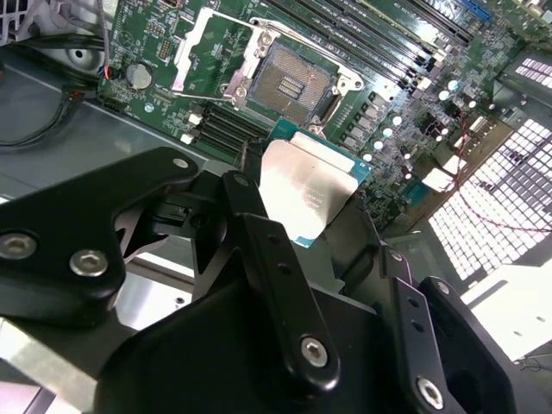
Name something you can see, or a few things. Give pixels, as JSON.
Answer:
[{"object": "cpu cover", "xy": [203, 34]}]

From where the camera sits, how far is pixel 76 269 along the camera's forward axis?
60mm

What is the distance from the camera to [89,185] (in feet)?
0.262

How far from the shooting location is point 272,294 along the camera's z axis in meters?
0.070

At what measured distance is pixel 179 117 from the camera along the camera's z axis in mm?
300

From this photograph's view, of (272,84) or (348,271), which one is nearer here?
(348,271)

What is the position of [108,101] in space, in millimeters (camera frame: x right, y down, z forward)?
(-144, -89, 292)

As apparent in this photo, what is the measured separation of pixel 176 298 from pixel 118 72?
0.846ft

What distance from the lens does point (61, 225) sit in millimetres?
67

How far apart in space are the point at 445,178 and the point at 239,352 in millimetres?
283

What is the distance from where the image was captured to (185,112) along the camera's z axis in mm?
297

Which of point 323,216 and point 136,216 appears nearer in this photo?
point 136,216

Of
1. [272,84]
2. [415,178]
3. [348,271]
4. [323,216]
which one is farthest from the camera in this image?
[415,178]

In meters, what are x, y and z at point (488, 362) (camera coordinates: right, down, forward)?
(0.055, 0.041, 0.088)

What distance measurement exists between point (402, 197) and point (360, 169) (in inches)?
8.53

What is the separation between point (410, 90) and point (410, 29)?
0.043 m

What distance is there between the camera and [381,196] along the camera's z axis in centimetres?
34.2

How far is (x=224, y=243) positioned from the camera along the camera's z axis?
9.5 cm
